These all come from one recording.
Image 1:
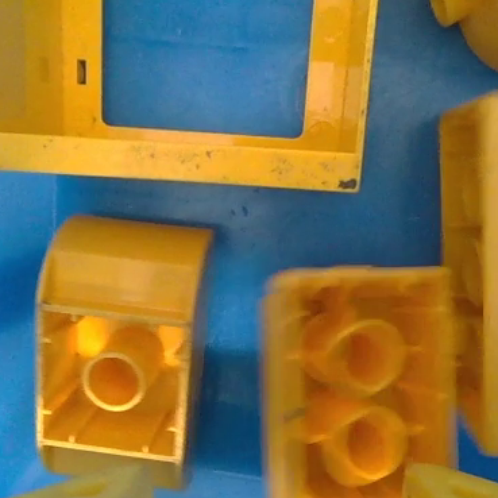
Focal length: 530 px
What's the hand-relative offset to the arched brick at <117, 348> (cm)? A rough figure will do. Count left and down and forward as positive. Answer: (+3, -2, +2)
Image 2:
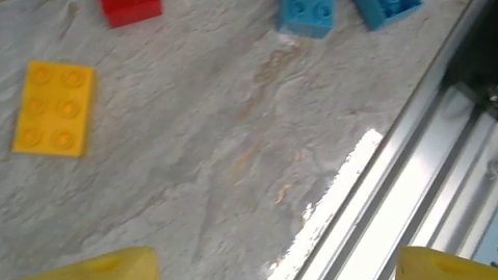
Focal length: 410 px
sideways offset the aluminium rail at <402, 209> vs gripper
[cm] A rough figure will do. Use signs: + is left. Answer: -8
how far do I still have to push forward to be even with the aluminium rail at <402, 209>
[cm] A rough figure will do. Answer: 14
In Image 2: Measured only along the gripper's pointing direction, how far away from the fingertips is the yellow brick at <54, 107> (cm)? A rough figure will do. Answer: 12
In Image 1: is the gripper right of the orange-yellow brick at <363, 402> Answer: no
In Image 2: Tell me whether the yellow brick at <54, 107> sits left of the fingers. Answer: yes
